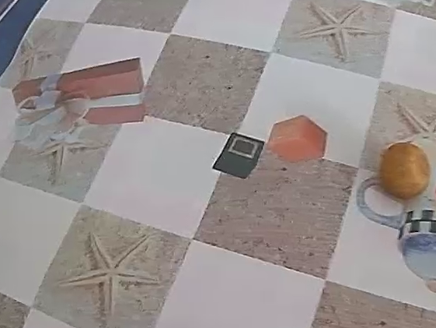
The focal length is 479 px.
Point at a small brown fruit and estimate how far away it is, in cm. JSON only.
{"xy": [402, 168], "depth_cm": 21.3}
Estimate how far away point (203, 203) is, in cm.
24.1
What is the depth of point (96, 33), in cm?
30.3
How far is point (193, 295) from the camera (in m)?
0.22
